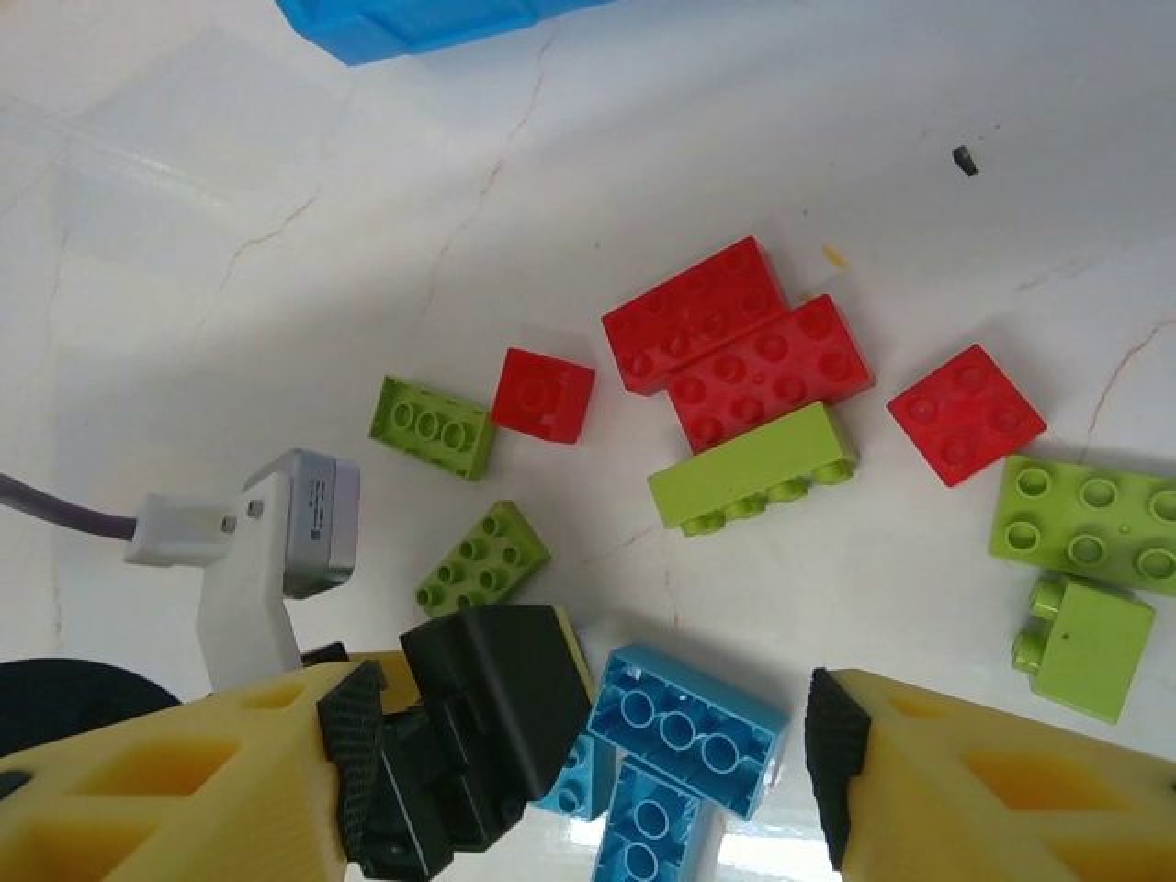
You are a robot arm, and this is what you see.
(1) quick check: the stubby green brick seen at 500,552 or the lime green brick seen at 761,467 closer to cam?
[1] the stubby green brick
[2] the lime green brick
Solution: 2
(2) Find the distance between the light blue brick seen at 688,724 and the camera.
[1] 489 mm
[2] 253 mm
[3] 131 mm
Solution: 2
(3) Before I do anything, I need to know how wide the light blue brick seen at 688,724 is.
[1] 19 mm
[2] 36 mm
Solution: 2
